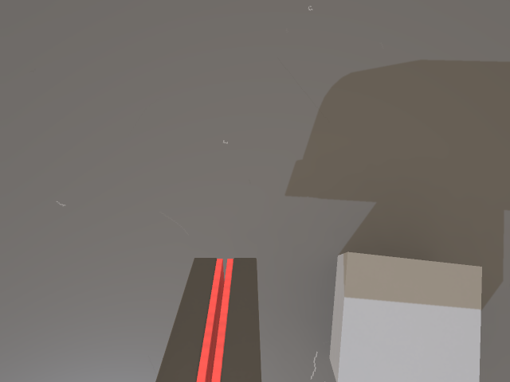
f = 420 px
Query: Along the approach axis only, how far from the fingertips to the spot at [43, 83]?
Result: around 8 cm
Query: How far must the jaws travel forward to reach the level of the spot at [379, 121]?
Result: around 6 cm
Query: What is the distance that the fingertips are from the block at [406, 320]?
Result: around 4 cm
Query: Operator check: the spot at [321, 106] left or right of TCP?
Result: right
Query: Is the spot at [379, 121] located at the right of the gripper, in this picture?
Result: yes
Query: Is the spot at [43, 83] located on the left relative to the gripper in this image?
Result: yes
